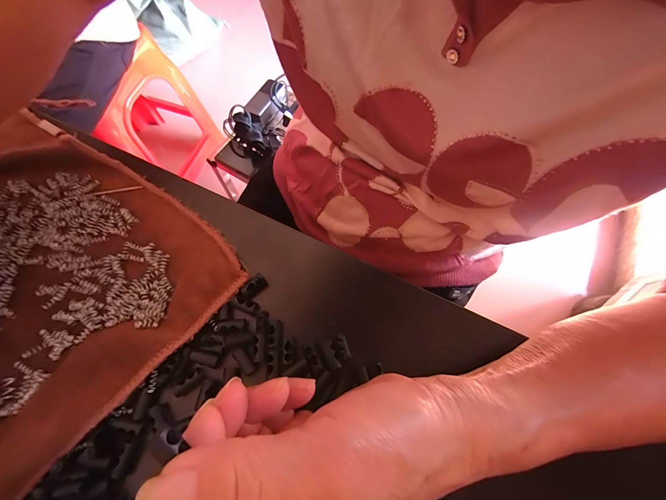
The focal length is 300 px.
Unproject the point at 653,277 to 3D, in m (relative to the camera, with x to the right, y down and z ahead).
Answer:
(0.943, 0.081, 0.881)

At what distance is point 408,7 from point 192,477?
10.40 inches

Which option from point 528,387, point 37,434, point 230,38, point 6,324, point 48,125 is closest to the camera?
point 528,387

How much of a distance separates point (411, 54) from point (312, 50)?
0.075m

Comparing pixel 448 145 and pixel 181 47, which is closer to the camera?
pixel 448 145

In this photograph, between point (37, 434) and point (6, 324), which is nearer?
point (37, 434)

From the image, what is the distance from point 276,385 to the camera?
0.462ft

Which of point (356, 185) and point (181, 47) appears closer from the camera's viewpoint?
point (356, 185)

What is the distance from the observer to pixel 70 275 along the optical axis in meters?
0.212

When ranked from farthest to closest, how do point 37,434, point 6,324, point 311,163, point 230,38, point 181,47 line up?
point 230,38
point 181,47
point 311,163
point 6,324
point 37,434

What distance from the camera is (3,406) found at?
0.591ft

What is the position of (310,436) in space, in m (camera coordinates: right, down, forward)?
(-0.007, 0.061, 0.098)

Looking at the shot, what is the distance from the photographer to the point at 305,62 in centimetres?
24.0

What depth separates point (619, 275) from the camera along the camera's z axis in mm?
1047

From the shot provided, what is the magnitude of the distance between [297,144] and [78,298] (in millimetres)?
270

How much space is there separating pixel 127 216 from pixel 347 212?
0.209m

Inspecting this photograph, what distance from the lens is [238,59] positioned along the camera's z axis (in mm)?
1524

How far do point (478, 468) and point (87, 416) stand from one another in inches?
8.10

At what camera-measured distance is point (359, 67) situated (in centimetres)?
21.0

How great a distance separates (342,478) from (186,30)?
1.643 meters

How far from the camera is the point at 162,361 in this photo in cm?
18.5

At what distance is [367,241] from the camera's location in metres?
0.356

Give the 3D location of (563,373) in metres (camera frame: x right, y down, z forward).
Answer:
(0.117, 0.063, 0.153)
